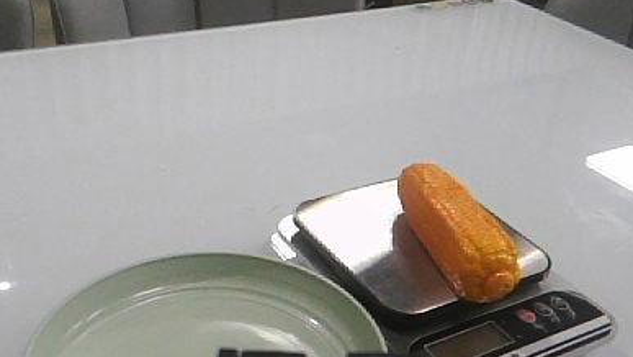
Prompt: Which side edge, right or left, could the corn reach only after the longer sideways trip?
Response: Left.

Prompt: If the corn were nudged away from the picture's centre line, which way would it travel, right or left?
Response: Right.

